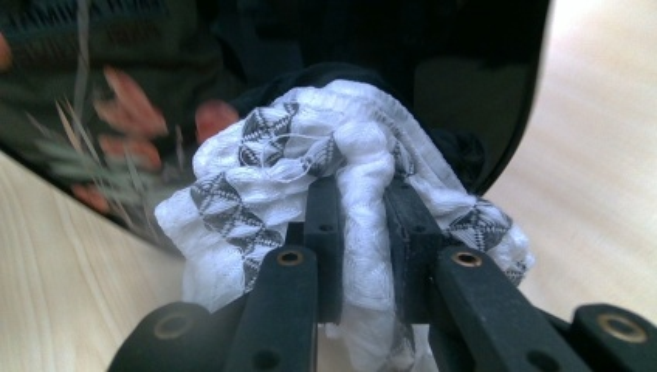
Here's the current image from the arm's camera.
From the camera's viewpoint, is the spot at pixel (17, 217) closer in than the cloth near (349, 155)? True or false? False
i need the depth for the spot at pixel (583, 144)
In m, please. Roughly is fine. 0.18 m
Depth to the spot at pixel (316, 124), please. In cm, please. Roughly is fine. 10 cm
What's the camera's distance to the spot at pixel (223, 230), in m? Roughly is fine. 0.10 m
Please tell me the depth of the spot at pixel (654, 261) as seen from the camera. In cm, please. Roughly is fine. 15 cm
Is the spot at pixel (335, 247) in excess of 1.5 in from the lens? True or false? True
